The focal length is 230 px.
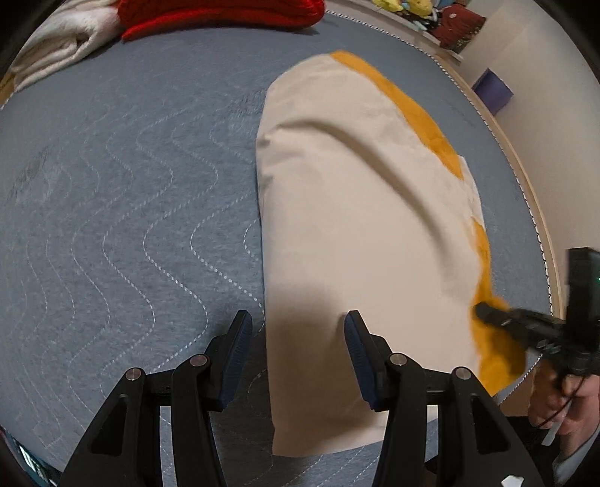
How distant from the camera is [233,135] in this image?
0.797 ft

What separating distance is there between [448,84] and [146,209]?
1.15 metres

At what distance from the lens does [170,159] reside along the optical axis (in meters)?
0.21

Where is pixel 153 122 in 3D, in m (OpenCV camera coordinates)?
(-0.195, -0.177, 0.230)

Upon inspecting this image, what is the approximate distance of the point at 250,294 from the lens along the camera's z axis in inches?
7.52

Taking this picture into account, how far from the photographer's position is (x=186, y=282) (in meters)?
0.18

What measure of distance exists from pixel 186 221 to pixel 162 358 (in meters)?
0.13

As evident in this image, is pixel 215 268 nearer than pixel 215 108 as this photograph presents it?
Yes

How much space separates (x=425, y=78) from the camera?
554mm

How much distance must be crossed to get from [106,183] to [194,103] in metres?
0.16

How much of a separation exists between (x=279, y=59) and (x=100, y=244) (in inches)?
17.81

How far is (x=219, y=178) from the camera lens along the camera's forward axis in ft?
0.73

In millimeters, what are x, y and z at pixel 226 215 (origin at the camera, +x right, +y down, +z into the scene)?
(-69, -36, 211)

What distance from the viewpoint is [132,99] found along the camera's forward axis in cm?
23.8

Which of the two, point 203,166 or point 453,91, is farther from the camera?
point 453,91

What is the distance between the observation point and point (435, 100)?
19.39 inches

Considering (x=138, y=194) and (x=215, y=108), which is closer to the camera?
(x=138, y=194)
